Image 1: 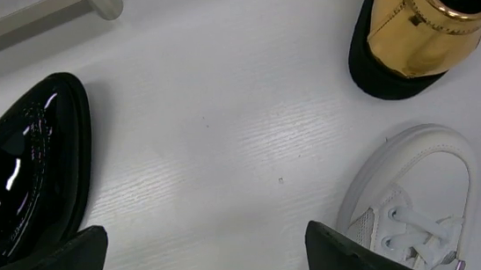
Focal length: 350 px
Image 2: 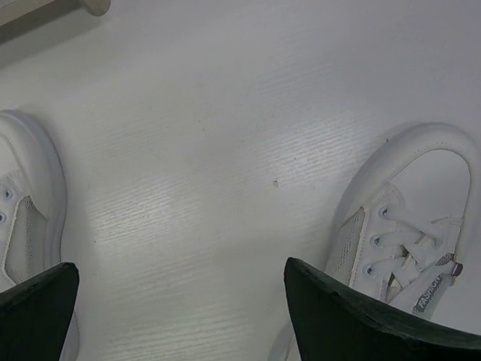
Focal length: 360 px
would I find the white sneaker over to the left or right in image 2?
left
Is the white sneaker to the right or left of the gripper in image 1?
right
